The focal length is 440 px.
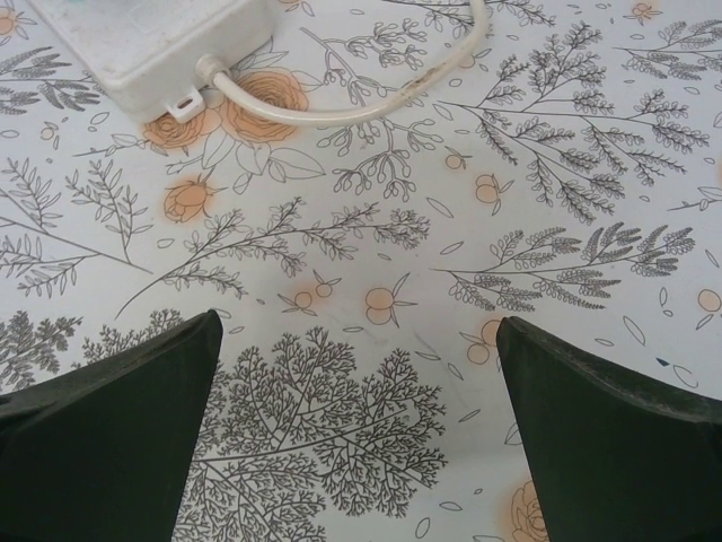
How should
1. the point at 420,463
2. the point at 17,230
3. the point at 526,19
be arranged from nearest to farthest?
the point at 420,463 → the point at 17,230 → the point at 526,19

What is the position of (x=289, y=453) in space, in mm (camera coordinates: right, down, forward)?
(-27, 67, 162)

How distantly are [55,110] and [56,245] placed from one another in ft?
0.22

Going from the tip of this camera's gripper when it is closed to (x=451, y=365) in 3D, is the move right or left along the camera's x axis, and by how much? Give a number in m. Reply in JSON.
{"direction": "right", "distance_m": 0.036}

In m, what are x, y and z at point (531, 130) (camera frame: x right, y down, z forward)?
(0.077, -0.063, 0.201)

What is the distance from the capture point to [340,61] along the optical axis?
0.690 ft

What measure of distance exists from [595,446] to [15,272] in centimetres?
21.3

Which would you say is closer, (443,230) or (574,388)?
(574,388)

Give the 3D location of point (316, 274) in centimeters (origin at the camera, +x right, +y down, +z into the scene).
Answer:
(-1.9, 0.2, 18.1)

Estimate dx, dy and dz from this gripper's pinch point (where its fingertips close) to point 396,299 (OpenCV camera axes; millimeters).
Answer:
(15, -7, 29)

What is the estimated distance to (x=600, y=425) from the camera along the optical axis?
0.09 m

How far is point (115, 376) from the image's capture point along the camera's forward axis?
0.297 feet

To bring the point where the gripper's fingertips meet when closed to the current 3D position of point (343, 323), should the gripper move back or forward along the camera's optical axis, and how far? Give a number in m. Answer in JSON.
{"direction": "forward", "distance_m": 0.026}

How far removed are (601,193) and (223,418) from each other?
18.2 centimetres

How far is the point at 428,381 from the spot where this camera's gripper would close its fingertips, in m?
0.04

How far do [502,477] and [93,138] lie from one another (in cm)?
22.1

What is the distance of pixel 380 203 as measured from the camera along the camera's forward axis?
19.0 centimetres

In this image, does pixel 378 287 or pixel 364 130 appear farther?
pixel 364 130

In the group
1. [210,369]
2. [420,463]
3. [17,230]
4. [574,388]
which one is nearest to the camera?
[574,388]

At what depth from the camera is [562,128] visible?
20.2cm

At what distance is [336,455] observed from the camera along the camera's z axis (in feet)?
0.53

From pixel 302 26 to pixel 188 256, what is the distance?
0.13 metres

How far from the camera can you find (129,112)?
190 mm

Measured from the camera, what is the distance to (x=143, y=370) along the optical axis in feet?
0.32

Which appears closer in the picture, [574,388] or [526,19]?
[574,388]

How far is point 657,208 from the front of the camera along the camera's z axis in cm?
19.1

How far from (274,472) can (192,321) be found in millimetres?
66
